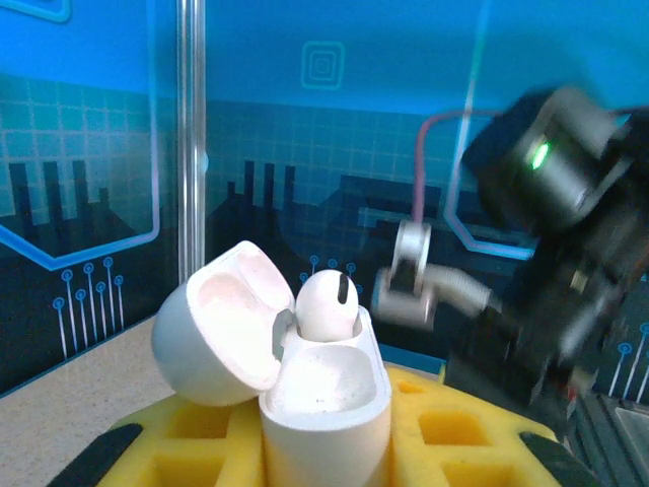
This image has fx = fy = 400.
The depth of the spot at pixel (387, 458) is 6 cm.
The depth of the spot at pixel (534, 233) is 23 cm.
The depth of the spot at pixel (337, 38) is 64 cm.
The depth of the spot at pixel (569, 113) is 21 cm.
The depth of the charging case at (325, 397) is 6 cm.
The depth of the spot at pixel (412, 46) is 61 cm.
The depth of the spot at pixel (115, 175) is 64 cm.
